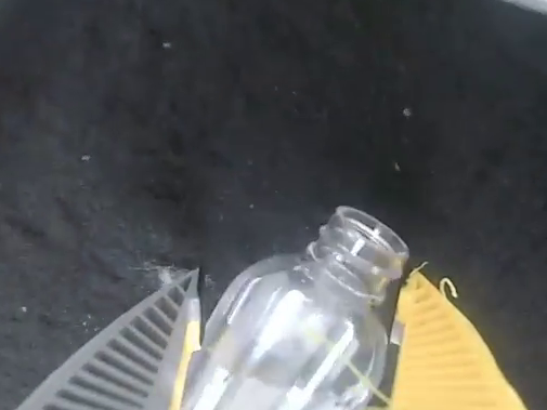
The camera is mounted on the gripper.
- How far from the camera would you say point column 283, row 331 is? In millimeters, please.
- about 112 mm
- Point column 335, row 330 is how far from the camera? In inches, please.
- about 4.4 in
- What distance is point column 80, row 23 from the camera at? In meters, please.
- about 0.117 m
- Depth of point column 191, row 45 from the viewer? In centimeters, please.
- about 11.9 cm
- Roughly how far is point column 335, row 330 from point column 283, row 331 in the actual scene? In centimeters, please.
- about 1.2 cm
